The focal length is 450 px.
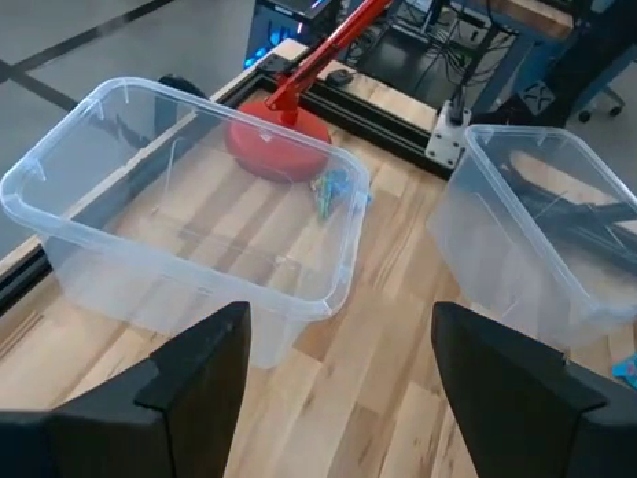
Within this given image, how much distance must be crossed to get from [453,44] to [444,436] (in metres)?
2.74

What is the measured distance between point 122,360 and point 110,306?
50 millimetres

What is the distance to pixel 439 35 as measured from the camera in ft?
8.94

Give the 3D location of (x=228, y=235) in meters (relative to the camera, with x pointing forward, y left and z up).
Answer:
(0.513, 0.104, 0.004)

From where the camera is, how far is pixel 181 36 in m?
2.43

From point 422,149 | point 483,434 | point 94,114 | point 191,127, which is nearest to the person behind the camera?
point 483,434

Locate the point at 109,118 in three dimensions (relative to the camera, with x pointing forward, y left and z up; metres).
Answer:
(0.401, 0.191, 0.110)

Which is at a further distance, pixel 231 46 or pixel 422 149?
pixel 231 46

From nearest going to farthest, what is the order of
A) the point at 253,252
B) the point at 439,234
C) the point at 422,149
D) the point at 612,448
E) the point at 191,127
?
the point at 612,448
the point at 191,127
the point at 253,252
the point at 439,234
the point at 422,149

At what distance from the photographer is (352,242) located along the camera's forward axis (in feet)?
1.16

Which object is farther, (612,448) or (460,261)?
(460,261)

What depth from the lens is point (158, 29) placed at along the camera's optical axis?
240.6 cm

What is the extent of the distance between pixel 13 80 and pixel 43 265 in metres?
1.89

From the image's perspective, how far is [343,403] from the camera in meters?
0.42

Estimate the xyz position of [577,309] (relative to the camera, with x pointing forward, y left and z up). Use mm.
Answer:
(390, -226, -62)

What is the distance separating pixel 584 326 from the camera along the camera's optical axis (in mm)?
401

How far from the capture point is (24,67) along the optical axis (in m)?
1.91

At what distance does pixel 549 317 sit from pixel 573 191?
204 mm

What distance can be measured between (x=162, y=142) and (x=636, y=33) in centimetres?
51.4

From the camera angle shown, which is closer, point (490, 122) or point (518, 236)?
point (518, 236)

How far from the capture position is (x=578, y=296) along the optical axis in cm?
38.5

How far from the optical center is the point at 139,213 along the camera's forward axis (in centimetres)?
49.7

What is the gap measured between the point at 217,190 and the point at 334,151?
0.19 m
